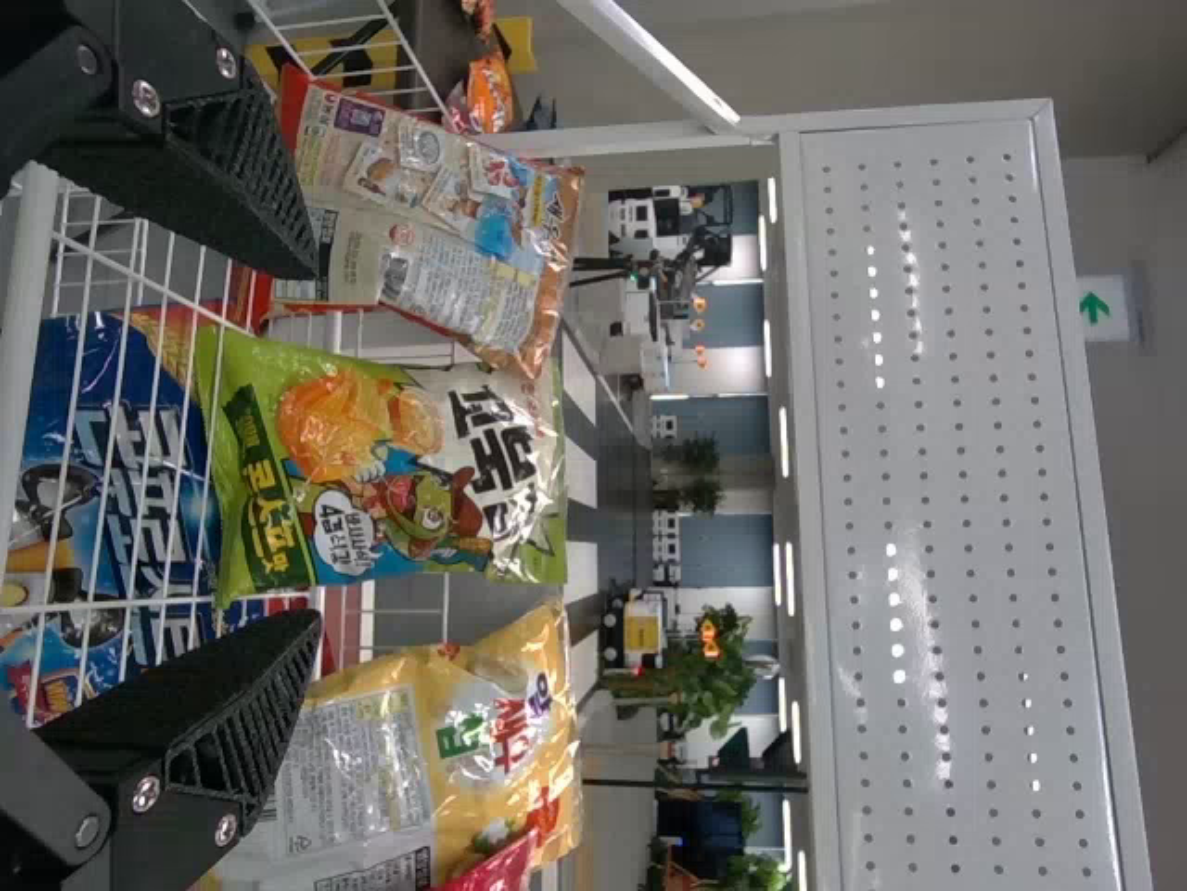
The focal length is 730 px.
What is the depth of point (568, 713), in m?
0.479
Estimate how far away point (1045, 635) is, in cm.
45.5
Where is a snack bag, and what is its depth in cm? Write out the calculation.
Pixel: (360, 472)
Edges: (215, 467), (561, 444)
Apparent span = √((561 - 215)² + (467 - 444)²) = 347 px
Physical span ≈ 21.9 cm
Depth = focal length × physical span / apparent span = 730 × 21.9 / 347 = 46.1 cm
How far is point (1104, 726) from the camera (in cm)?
44.4
